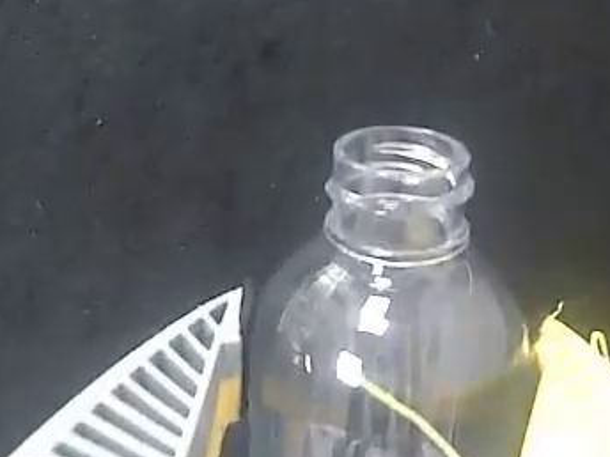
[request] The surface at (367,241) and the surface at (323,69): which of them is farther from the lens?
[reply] the surface at (323,69)
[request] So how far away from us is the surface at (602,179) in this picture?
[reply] 0.263 metres
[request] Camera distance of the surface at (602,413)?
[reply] 0.104 metres
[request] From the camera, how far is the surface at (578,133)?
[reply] 0.268 metres
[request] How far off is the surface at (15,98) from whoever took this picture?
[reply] 0.286 metres
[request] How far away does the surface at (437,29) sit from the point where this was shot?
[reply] 0.282 metres
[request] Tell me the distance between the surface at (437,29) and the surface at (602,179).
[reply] 0.077 metres
